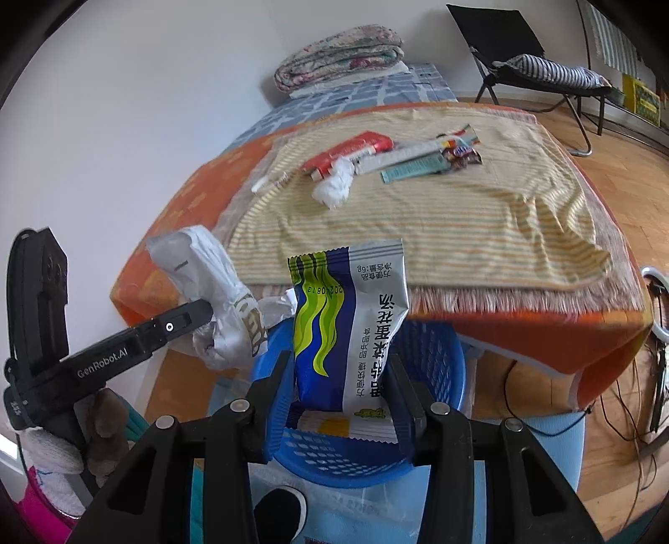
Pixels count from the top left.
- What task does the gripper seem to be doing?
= Putting packets into a basket
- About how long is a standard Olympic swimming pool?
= 50 metres
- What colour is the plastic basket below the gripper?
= The basket is blue.
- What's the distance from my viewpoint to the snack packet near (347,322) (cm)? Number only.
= 11.6
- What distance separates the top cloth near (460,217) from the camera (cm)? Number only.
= 26.0
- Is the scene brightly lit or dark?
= The scene is brightly lit.
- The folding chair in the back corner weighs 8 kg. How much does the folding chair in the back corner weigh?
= The folding chair weighs 8 kg.
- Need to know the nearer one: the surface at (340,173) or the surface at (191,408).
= surface at (340,173)
